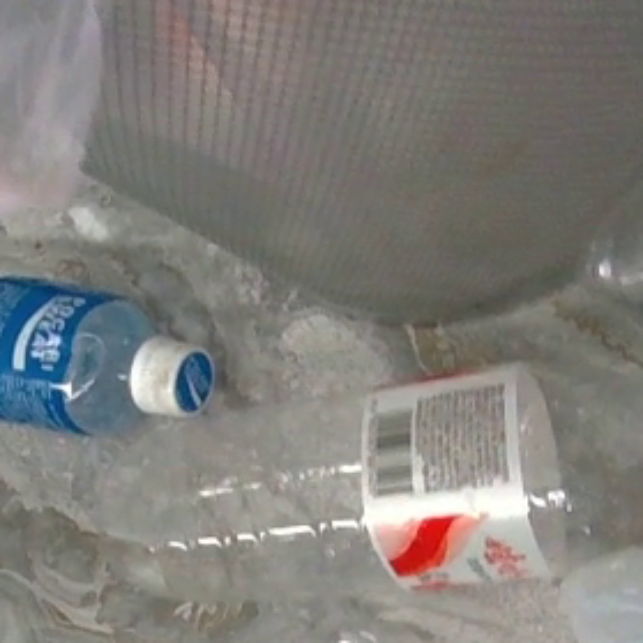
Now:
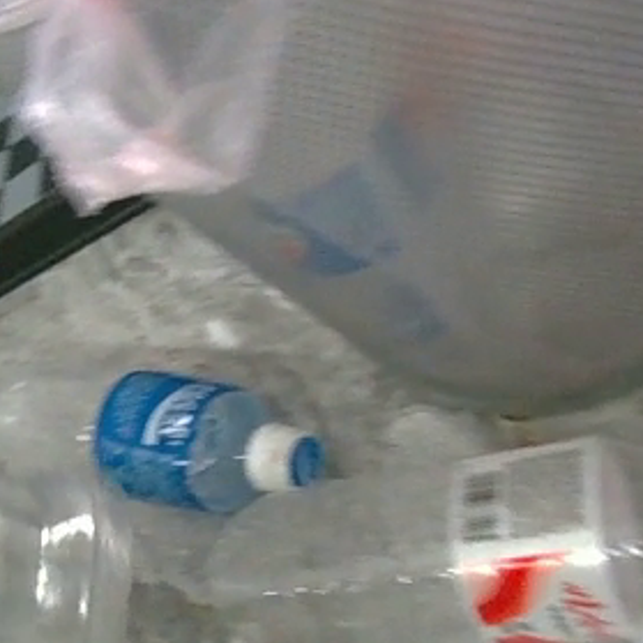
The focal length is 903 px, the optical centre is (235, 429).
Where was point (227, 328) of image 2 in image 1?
[96, 217]
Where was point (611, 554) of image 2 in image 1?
[534, 504]
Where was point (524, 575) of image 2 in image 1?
[442, 531]
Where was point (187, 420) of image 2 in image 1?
[59, 341]
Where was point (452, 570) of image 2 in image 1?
[365, 520]
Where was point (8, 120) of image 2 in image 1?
out of view
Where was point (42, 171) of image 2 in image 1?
out of view
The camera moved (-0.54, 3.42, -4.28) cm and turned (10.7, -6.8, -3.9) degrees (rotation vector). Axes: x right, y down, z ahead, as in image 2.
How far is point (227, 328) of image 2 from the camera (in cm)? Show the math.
Same point in image 1: (96, 217)
Lens distortion: small
With the camera's turn undone = (96, 217) rotated by (-10.7, 6.8, 3.9) degrees = (215, 386)
Parallax in y = 386 - 328 = 58 px
Pixels from centre = 386 - 429 = -43 px
Depth = (focal length * move down - pixels from centre * move ahead) / parallax = (903 * 3.42 - (-43) * (-4.28)) / 58 = (3088.26 - 184.04) / 58 = 2904.22 / 58 = 50.1 cm
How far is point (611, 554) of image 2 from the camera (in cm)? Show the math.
Same point in image 1: (534, 504)
Lens distortion: small
With the camera's turn undone = (534, 504) rotated by (-10.7, 6.8, 3.9) degrees = (660, 713)
Parallax in y = 713 - 554 = 159 px
Pixels from centre = 713 - 429 = 284 px
Depth = (focal length * move down - pixels from centre * move ahead) / parallax = (903 * 3.42 - 284 * (-4.28)) / 159 = (3088.26 - (-1215.52)) / 159 = 4303.78 / 159 = 27.1 cm
